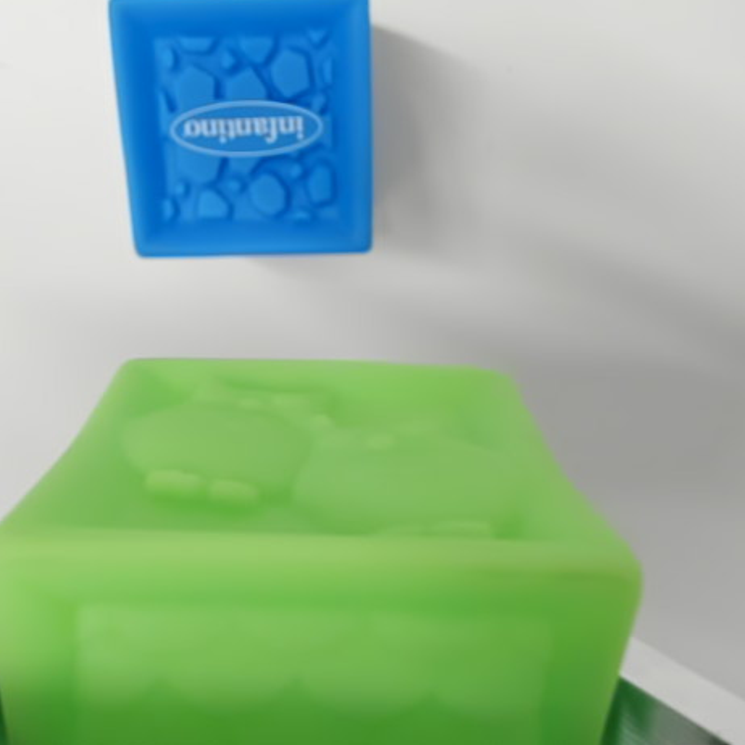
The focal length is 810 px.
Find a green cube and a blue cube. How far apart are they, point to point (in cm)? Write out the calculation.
Green cube: pixel (271, 555), depth ≈ 7.1 cm
Blue cube: pixel (242, 87), depth ≈ 17.5 cm
Difference in the image plane ≈ 7.7 cm
Depth difference = 17.5 - 7.1 = 10.4 cm
Straight-line distance = √(difference in the image plane² + depth difference²) = √(7.7² + 10.4²) = 12.9 cm
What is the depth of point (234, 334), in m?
0.24
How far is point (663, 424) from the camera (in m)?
0.25
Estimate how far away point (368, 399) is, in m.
0.10
